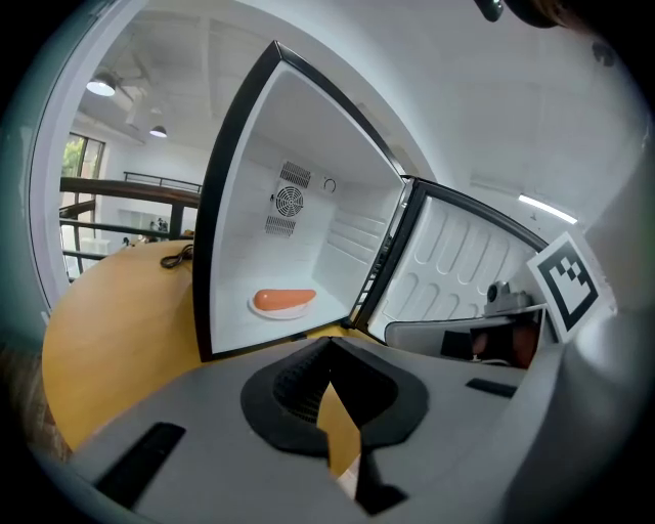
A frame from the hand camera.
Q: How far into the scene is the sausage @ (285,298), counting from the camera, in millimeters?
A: I'd say 358 millimeters.
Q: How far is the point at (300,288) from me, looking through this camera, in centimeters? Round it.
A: 49 centimeters or so.
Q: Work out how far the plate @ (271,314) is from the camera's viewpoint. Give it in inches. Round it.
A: 13 inches or so.
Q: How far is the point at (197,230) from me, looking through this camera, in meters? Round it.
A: Estimated at 0.13 meters.
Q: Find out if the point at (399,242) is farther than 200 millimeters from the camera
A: Yes.
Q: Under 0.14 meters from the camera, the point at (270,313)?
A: No.
